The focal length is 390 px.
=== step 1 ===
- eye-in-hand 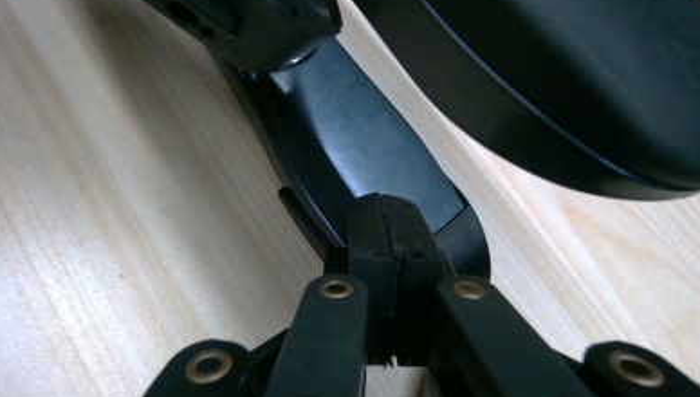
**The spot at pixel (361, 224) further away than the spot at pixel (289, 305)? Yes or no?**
no

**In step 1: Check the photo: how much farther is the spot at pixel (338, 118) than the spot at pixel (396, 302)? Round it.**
2 inches

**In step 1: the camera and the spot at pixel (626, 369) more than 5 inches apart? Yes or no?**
no

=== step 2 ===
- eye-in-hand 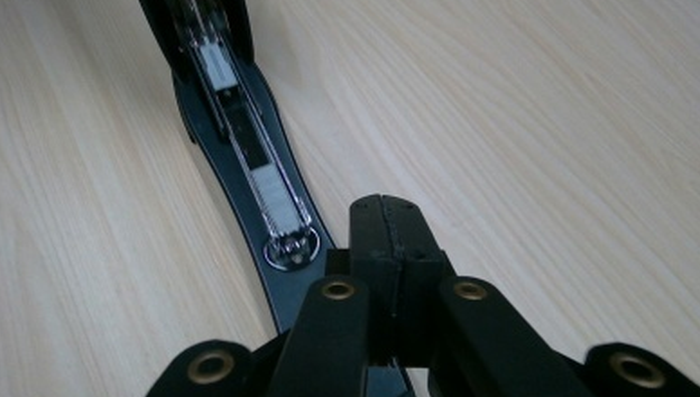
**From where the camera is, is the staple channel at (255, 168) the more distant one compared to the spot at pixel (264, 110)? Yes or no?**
no

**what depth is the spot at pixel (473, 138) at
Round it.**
10 inches

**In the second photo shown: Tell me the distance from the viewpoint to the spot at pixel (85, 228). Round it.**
8 inches

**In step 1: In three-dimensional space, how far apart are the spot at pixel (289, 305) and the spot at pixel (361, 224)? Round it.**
2 inches

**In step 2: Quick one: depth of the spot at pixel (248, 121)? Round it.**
8 inches

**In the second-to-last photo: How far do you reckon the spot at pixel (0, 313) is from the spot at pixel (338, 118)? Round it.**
4 inches

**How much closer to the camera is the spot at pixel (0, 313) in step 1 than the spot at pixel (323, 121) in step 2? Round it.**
6 inches

